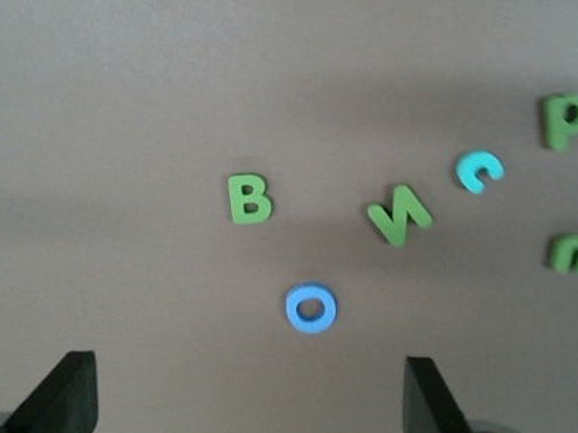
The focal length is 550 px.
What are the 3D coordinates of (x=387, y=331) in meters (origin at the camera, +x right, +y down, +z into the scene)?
(0.068, 0.079, 0.387)

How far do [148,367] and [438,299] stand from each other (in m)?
0.209

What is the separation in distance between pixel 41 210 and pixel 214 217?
4.59 inches

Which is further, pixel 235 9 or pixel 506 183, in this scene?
pixel 506 183

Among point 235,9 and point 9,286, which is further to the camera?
point 9,286

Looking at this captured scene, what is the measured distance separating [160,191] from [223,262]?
6.3 centimetres

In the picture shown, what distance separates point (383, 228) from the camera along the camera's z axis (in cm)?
35.3

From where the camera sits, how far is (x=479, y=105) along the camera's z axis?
343mm

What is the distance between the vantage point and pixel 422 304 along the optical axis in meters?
0.381

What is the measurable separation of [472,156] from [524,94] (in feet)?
0.170

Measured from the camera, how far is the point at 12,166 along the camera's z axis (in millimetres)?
359

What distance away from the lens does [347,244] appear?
1.214 ft

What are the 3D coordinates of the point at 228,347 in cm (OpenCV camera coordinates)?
(-4.2, 9.1, 39.2)

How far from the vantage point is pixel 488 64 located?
1.101ft

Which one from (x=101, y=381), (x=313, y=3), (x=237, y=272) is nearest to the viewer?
(x=313, y=3)

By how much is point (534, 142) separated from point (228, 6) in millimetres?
212

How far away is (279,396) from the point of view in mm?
402

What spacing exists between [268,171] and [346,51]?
0.091 metres

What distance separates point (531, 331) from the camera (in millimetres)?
384

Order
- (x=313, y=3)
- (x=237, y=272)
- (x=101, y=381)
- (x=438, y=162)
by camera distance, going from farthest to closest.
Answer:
(x=101, y=381), (x=237, y=272), (x=438, y=162), (x=313, y=3)

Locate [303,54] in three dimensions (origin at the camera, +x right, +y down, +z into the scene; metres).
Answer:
(0.009, -0.101, 0.336)

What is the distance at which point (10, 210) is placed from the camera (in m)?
0.367

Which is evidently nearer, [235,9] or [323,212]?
[235,9]
